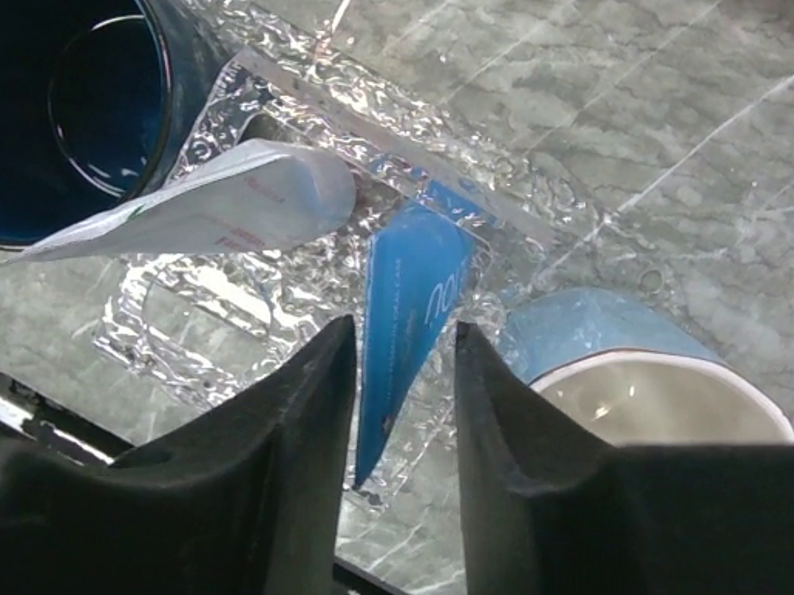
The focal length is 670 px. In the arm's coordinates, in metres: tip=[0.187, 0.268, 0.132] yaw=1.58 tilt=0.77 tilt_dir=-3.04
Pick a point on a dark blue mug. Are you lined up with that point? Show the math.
Dark blue mug: at (36, 64)
Going straight down, the gripper lands at: (401, 334)
Error right in the picture ≈ -0.144 m
Error up in the picture ≈ 0.075 m
Picture right, in the arm's axes = (cos(yaw), sin(yaw)) = (cos(1.58), sin(1.58)) = (-0.009, 1.000)
Picture up, in the arm's axes = (-sin(yaw), cos(yaw)) = (-1.000, -0.009)
Move = error right × picture right + error up × picture up = -0.144 × (-0.009, 1.000) + 0.075 × (-1.000, -0.009) = (-0.074, -0.145) m
Goal = tip + move = (0.187, 0.268) + (-0.074, -0.145) = (0.113, 0.123) m
Distance to move = √((-0.074)² + (-0.145)²) = 0.163 m
Lined up (within 0.02 m)? 0.163 ≥ 0.02, so no
